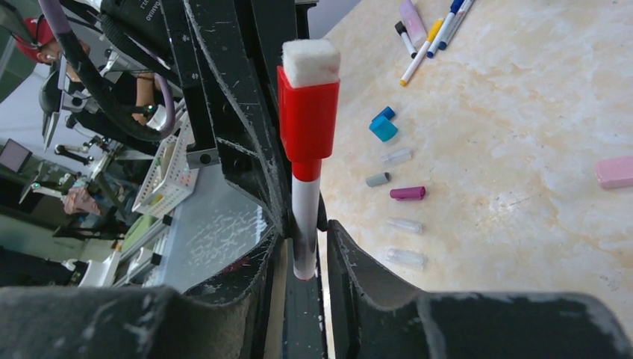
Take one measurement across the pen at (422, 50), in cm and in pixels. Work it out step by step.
True size ≈ 11.3 cm
Opposite edges: (402, 85), (442, 19)
Apparent size = sqrt((442 - 402)^2 + (85 - 19)^2) = 77 px
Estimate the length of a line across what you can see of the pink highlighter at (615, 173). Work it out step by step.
True size ≈ 2.1 cm
Opposite edges: (613, 158), (617, 187)
Apparent size = sqrt((617 - 613)^2 + (187 - 158)^2) = 29 px
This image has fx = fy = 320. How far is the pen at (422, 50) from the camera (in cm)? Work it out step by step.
Distance from the camera = focal length * true size / apparent size = 320 * 11.3 / 77 = 47.0 cm
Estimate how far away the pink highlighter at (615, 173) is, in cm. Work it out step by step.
Distance from the camera = focal length * true size / apparent size = 320 * 2.1 / 29 = 23.2 cm
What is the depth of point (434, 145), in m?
0.379
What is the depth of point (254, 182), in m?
0.159
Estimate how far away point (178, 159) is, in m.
0.886
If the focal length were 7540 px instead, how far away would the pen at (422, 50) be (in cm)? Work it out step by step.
Distance from the camera = focal length * true size / apparent size = 7540 * 11.3 / 77 = 1106.5 cm
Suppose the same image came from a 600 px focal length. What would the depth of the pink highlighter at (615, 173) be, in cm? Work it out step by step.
Distance from the camera = focal length * true size / apparent size = 600 * 2.1 / 29 = 43.4 cm
